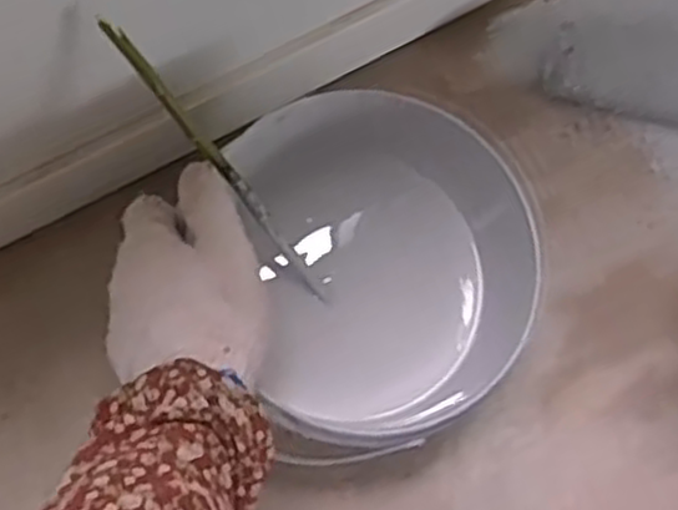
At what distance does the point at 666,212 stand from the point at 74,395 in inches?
18.35

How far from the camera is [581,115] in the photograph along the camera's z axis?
2.336 feet

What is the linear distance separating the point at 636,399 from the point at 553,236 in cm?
13.2

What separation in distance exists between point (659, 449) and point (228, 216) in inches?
15.27

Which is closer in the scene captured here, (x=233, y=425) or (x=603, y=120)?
(x=233, y=425)

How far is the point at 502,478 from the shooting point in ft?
2.176

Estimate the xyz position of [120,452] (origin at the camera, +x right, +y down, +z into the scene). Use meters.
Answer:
(-0.095, 0.085, 0.379)

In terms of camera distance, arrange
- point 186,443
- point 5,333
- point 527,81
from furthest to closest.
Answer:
1. point 527,81
2. point 5,333
3. point 186,443

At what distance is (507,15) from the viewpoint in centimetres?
72.1

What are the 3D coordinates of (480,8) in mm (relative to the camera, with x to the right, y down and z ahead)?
(110, -196, 721)

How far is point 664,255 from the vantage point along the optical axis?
69.6 centimetres

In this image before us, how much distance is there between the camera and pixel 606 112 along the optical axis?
0.702 meters

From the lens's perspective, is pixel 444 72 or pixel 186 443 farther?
pixel 444 72

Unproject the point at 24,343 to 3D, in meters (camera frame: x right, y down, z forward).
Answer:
(-0.232, 0.065, 0.640)

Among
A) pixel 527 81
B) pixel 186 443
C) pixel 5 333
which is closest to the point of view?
pixel 186 443

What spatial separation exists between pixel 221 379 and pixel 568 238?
0.359 metres

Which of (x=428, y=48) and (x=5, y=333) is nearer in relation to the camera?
(x=5, y=333)

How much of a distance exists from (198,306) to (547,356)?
1.053ft

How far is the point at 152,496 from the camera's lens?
0.352m

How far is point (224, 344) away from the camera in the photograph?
17.44 inches

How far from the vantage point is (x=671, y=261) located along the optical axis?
69.6 centimetres

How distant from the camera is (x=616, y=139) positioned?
712 millimetres

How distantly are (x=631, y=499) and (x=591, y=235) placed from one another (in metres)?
0.193
